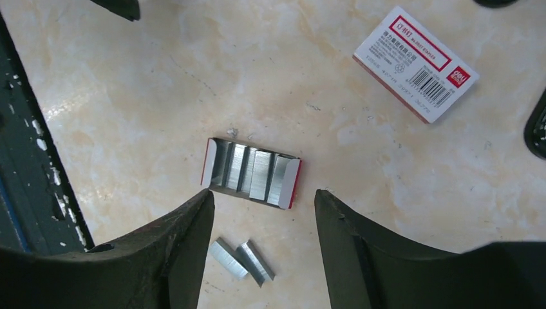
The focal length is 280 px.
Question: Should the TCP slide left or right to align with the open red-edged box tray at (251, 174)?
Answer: Left

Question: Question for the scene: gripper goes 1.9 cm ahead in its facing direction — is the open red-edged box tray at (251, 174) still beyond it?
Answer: Yes

